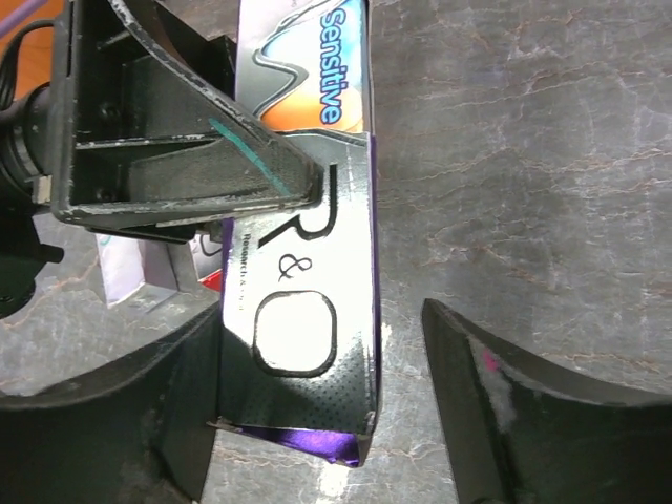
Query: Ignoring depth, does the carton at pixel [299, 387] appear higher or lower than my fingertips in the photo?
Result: lower
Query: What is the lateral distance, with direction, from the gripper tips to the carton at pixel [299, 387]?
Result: left: 0.008 m
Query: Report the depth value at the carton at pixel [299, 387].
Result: about 0.111 m
